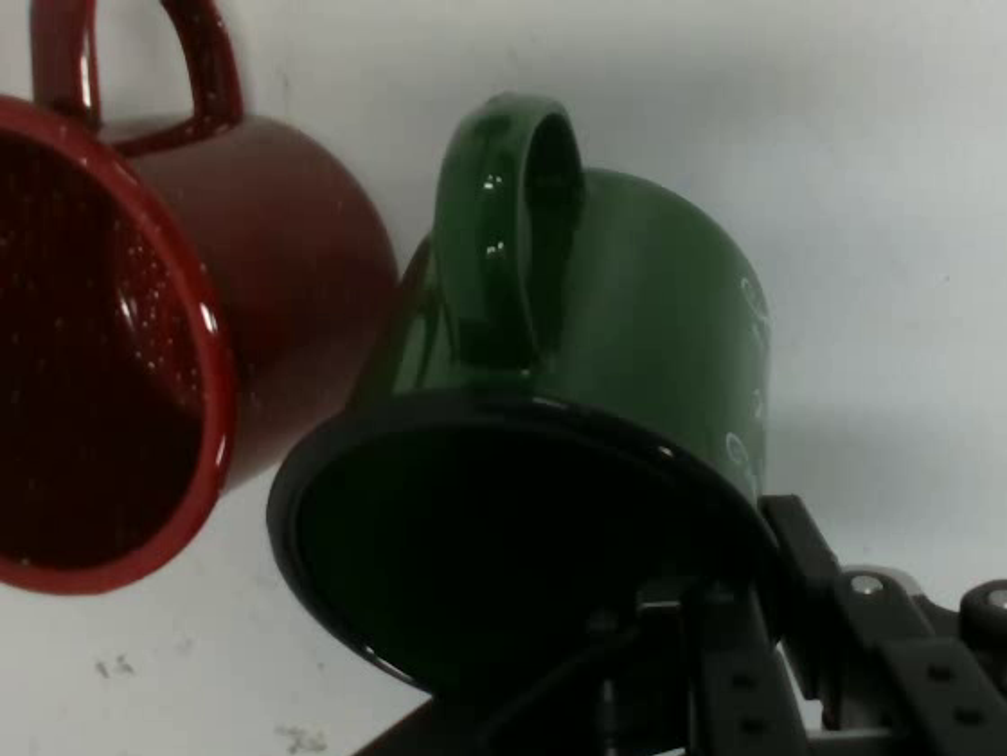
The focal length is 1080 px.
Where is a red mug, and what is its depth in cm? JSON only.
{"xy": [202, 287], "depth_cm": 19.1}
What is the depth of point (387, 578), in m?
0.21
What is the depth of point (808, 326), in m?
0.25
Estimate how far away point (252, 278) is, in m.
0.21
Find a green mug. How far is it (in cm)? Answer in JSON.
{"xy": [549, 458], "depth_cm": 23.0}
